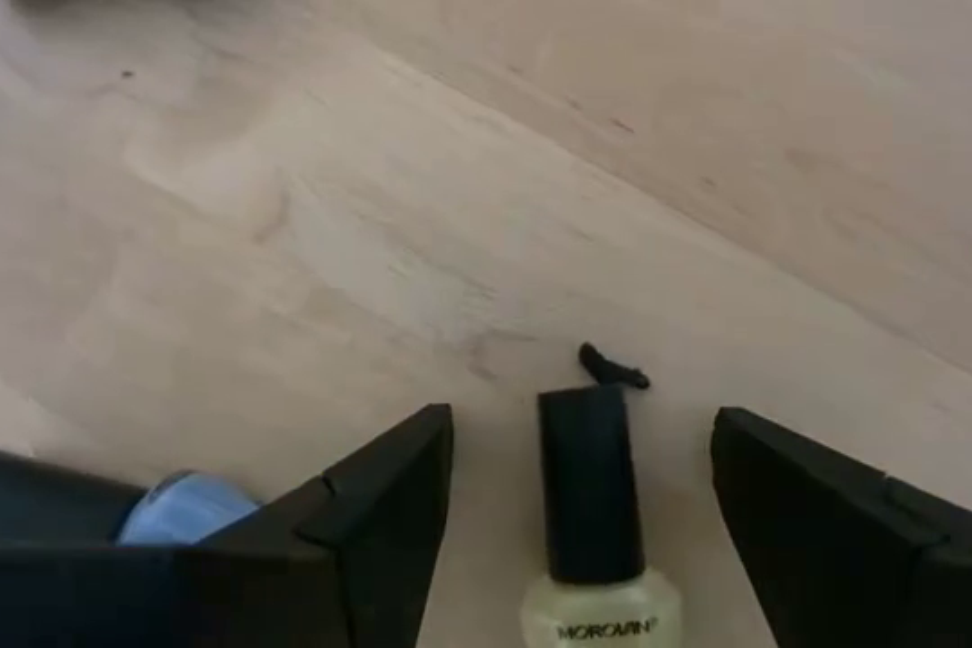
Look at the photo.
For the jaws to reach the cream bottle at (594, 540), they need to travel 0.001 metres to the right, 0.008 metres down and 0.022 metres back.
